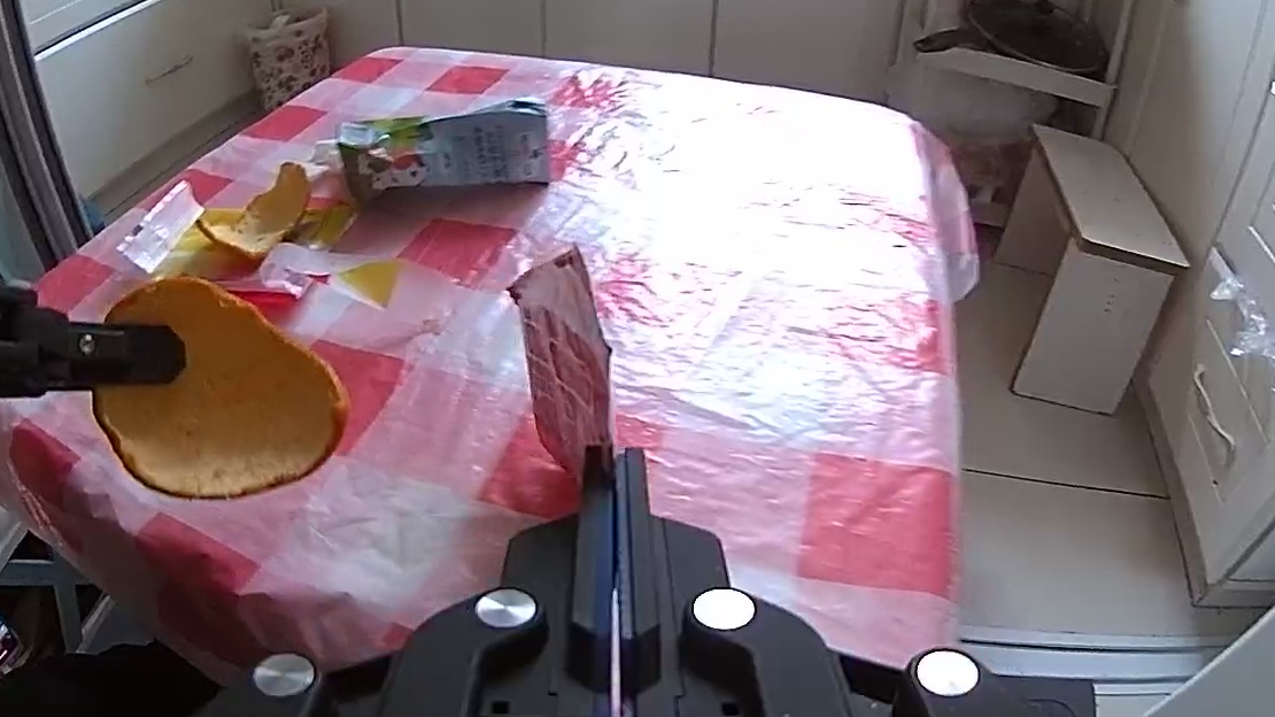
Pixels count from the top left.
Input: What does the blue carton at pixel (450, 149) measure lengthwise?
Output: ~4.9 inches
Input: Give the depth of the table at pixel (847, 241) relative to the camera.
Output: ~14.8 inches
